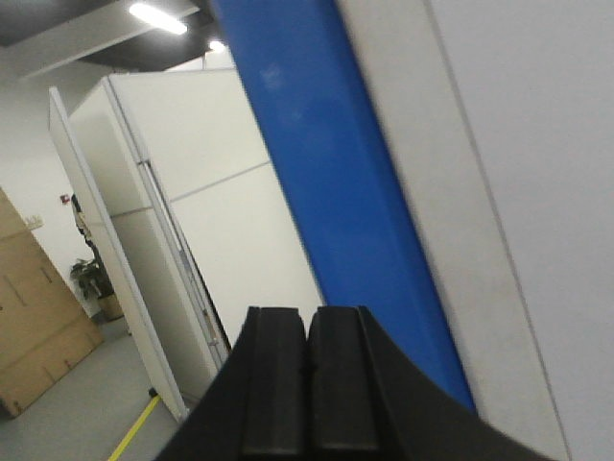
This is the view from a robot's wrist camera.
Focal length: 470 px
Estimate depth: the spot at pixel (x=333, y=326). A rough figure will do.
10 cm or so.

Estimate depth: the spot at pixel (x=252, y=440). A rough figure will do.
7 cm or so.

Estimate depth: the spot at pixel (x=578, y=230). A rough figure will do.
21 cm or so.

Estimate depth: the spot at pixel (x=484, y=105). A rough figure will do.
21 cm or so.

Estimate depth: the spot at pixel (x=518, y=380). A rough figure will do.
25 cm or so.

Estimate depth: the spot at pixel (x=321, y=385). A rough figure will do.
9 cm or so.

